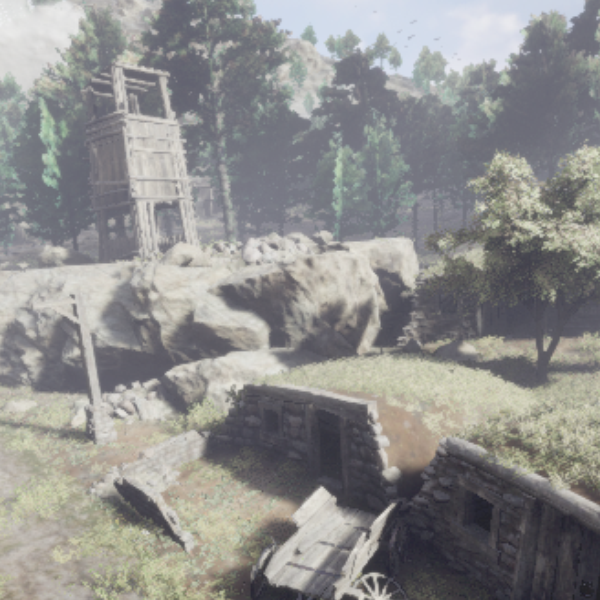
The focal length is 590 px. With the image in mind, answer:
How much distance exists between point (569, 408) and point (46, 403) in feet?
63.6

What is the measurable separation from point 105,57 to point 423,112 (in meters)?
23.0

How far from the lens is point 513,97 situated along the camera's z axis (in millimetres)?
32143

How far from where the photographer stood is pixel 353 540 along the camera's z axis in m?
11.7

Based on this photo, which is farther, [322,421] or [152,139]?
[152,139]

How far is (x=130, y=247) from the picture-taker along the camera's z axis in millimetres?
29622

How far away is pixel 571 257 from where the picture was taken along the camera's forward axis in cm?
1666

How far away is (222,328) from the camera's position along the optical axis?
72.4 feet

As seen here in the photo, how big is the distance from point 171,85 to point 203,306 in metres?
18.5

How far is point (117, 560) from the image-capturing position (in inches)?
492

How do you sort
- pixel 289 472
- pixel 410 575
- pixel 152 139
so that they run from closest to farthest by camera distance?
pixel 410 575, pixel 289 472, pixel 152 139

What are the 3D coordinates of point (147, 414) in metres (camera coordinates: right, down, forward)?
(-5.44, 4.18, 21.04)

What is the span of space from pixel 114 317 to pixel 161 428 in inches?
245

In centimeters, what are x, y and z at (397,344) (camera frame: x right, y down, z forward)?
(432, 204, 2527)

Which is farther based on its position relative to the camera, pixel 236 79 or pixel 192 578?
pixel 236 79

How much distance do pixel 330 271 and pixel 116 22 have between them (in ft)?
86.0

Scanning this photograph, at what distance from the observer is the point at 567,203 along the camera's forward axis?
17.5m

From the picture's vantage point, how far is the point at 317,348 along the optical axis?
899 inches

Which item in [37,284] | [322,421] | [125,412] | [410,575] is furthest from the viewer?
[37,284]

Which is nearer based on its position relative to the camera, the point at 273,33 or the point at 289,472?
the point at 289,472

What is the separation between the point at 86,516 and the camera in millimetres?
14380

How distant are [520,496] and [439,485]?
204 cm

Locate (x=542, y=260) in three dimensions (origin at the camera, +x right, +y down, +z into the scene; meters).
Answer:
(7.47, -1.15, 17.78)
